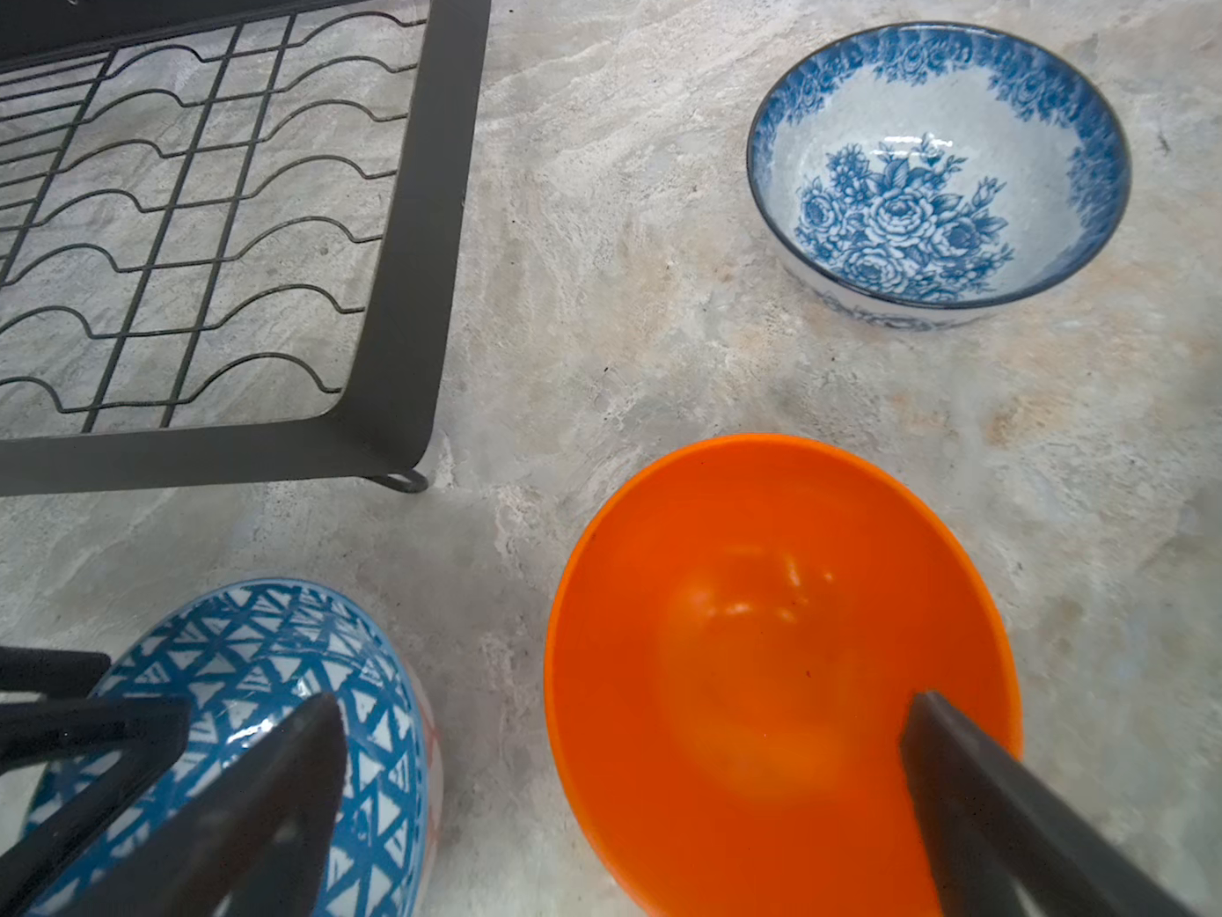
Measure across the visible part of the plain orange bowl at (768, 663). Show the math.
True size ≈ 11.4 cm
Edges: (543, 675), (1016, 675)
Size in pixels = 1016 - 543 = 473 px
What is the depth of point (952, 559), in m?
0.149
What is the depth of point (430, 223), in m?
0.232
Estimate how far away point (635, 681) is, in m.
0.176
